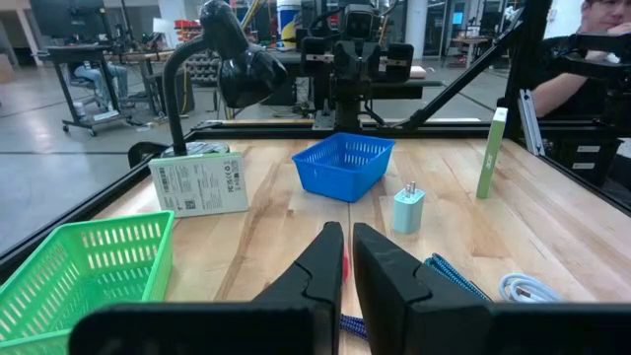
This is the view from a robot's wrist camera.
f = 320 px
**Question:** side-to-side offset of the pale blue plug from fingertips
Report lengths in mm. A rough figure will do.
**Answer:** It comes to 98 mm right.

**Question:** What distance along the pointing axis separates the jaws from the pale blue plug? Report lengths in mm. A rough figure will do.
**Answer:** Roughly 254 mm.

